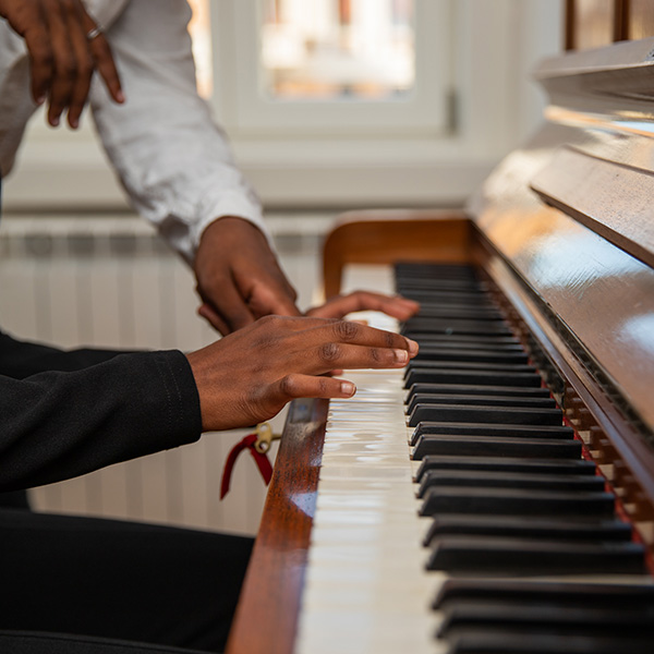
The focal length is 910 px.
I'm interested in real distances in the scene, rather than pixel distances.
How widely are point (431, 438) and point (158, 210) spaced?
2.41ft

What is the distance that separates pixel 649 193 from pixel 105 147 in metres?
0.86

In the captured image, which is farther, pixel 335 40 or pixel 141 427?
pixel 335 40

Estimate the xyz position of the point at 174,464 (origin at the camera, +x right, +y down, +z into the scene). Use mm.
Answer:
(-351, 318, 2105)

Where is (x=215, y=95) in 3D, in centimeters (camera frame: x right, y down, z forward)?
(-28, -58, 227)

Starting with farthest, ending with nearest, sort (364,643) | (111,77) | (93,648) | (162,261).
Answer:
(162,261) → (111,77) → (93,648) → (364,643)

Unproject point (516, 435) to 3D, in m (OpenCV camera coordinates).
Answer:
(0.14, 0.08, 0.67)

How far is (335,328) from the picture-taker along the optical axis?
0.75m

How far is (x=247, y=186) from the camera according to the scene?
49.0 inches

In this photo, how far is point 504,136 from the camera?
7.23 feet

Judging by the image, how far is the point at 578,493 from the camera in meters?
0.56

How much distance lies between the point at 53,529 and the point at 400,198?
1.28 meters

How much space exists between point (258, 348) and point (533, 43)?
1.57 meters

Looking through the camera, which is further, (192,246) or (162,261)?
(162,261)

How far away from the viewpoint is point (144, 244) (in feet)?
6.77

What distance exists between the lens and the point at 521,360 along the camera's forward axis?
2.89 feet

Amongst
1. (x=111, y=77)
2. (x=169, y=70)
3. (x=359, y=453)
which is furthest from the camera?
(x=169, y=70)

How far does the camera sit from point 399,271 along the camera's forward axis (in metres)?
1.31

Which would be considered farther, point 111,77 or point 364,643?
point 111,77

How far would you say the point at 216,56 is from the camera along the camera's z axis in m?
2.23

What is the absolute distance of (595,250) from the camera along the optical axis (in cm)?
76

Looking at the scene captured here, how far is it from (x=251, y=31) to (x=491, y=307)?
4.53 feet

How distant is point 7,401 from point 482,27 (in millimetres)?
1752
